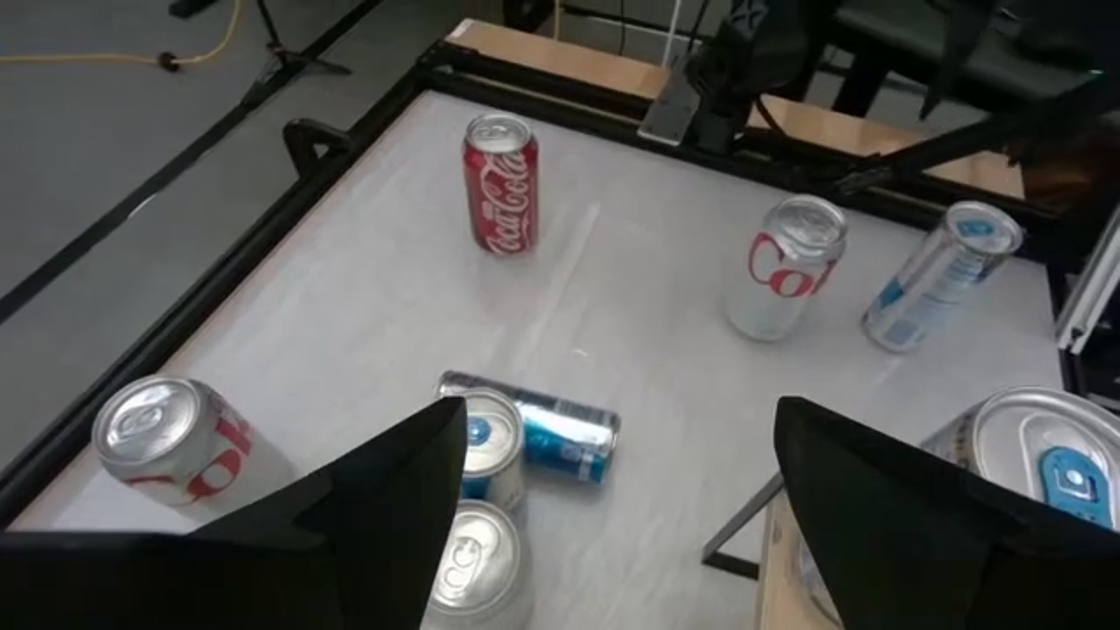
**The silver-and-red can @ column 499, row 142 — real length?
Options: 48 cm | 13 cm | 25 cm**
13 cm

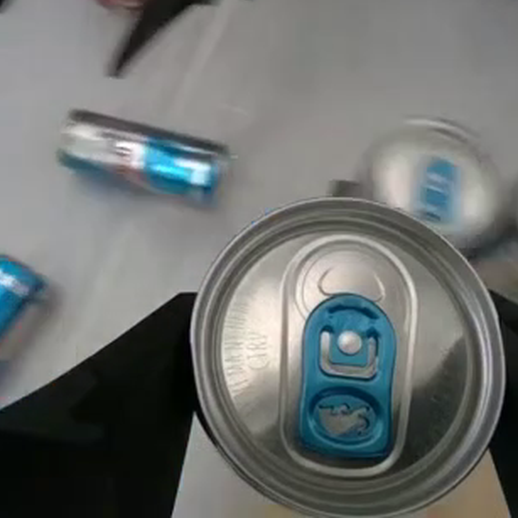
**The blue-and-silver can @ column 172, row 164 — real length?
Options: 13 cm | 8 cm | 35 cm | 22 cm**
13 cm

